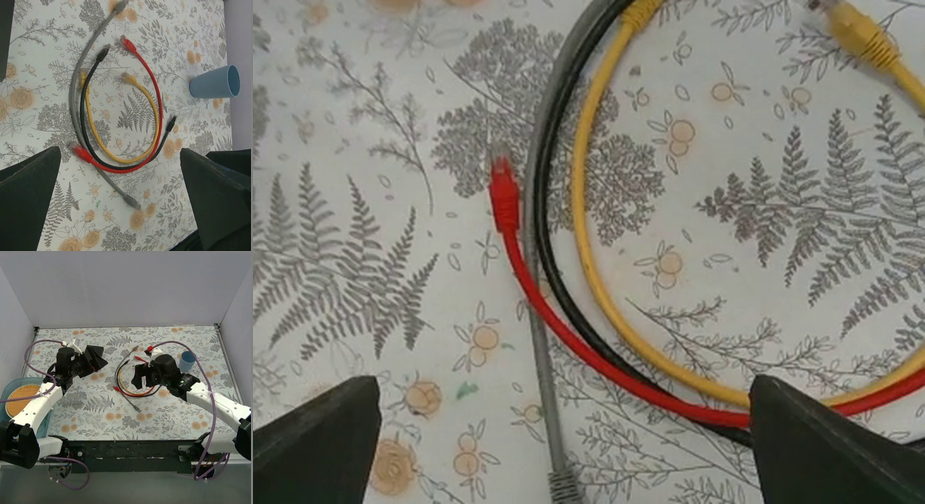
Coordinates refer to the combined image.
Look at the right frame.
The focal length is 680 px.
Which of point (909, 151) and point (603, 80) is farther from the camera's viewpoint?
point (603, 80)

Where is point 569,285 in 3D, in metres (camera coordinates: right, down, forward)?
(-0.009, 0.016, 0.314)

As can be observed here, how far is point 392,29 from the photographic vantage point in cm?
36.2

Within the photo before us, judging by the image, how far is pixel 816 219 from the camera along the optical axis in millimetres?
290

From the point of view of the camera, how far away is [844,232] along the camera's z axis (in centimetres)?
28.6

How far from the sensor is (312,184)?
0.362m

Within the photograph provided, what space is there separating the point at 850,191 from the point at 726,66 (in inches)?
3.08

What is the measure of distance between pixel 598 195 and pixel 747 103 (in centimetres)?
7.7

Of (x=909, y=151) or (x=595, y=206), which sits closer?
(x=909, y=151)

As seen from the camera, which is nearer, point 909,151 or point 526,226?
point 909,151

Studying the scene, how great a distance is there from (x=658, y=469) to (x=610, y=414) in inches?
1.26

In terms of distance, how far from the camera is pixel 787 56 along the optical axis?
11.96 inches

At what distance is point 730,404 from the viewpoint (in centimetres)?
28.6

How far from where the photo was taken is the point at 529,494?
0.996ft

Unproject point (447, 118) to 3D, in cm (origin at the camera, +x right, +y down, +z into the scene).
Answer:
(-7.2, -6.7, 34.5)

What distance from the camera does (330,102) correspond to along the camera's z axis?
1.201 feet

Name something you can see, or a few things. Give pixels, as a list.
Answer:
- grey cable [566,489]
- red cable [504,204]
- yellow cable [861,33]

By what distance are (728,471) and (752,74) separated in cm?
17.4
